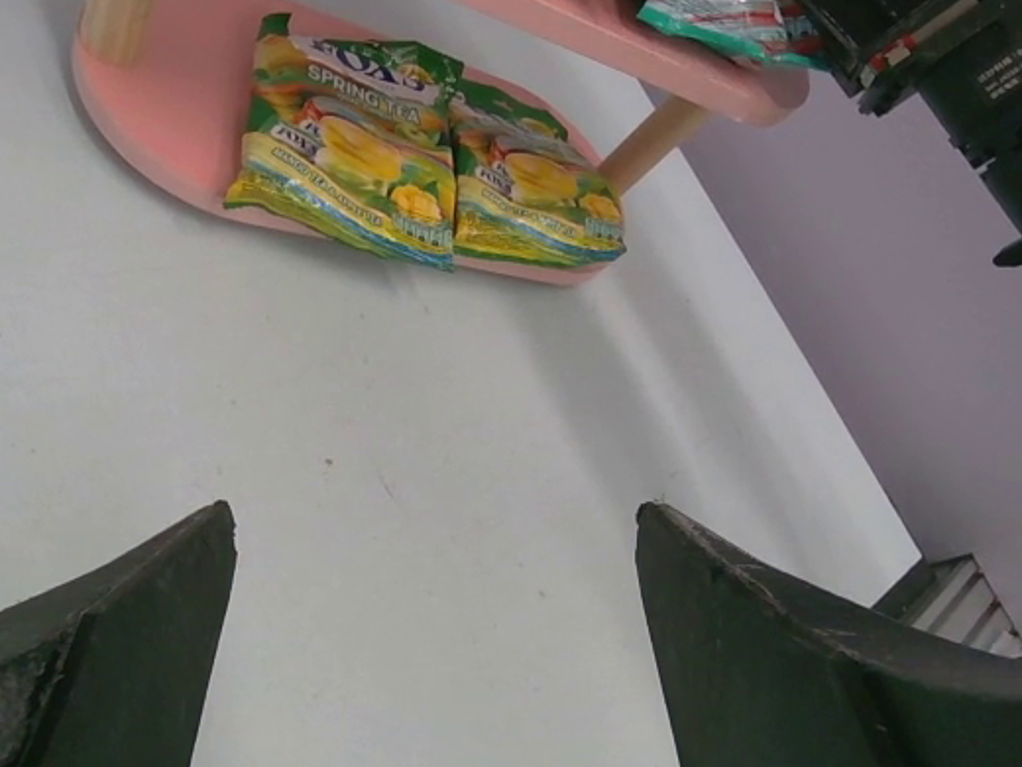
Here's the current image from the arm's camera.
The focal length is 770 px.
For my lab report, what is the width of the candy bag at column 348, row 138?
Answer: 12.0 cm
